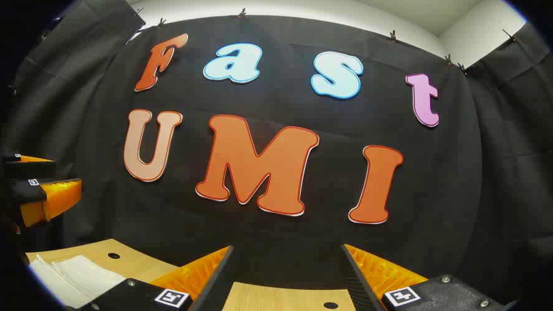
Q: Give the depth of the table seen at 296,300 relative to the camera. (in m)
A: 0.522 m
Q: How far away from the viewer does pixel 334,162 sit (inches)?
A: 24.0 in
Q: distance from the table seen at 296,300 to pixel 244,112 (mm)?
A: 775 mm
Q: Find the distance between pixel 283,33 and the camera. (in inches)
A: 26.5 in
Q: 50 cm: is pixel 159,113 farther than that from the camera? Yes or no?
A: yes
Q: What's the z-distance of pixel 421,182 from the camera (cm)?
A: 61.1 cm
